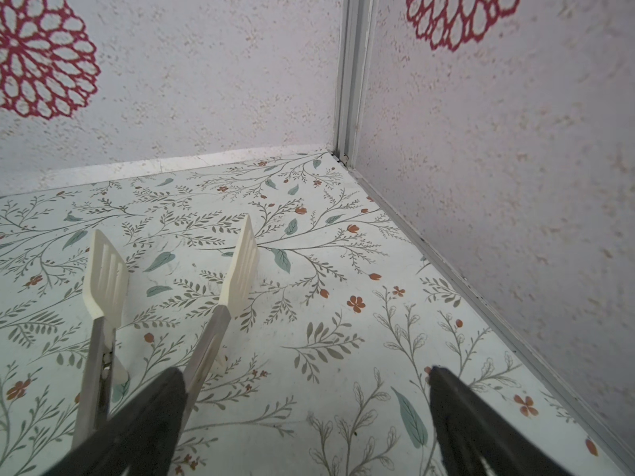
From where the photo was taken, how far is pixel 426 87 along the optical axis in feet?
1.106

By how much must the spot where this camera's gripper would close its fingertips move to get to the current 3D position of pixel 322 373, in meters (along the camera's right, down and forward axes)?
(0.008, 0.047, 0.107)

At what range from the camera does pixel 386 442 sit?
17.4 cm

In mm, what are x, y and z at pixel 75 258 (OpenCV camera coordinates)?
(-262, 20, 278)

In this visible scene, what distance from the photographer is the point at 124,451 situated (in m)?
0.066

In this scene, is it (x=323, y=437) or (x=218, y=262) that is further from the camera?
(x=218, y=262)

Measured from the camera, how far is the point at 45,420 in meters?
0.173

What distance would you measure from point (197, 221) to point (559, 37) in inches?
15.03

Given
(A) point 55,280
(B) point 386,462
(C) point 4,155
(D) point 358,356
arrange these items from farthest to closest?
(C) point 4,155 > (A) point 55,280 > (D) point 358,356 > (B) point 386,462

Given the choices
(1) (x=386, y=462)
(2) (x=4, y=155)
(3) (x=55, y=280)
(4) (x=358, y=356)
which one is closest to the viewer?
(1) (x=386, y=462)

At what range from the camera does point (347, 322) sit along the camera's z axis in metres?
0.234

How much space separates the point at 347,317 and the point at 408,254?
105mm

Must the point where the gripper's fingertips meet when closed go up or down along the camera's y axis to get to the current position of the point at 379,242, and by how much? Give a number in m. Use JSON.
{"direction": "up", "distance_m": 0.044}

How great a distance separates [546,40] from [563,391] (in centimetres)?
28.0

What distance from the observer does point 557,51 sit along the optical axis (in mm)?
214

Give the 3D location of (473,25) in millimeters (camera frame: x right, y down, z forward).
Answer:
(157, -202, 270)

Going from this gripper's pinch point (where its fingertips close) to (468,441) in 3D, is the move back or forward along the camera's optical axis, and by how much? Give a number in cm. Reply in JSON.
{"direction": "back", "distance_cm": 1.8}

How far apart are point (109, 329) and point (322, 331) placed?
0.522 ft

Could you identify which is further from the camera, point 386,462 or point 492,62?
point 492,62

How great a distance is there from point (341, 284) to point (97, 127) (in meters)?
0.426

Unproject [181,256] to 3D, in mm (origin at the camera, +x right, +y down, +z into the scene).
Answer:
(-148, 19, 285)

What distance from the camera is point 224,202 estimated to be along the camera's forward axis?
0.360m

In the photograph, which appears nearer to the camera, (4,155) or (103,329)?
(103,329)

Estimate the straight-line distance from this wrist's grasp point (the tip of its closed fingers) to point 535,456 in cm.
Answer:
6.3

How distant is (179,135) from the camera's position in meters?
0.432

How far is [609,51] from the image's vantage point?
7.44 inches

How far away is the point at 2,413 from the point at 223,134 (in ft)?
1.309
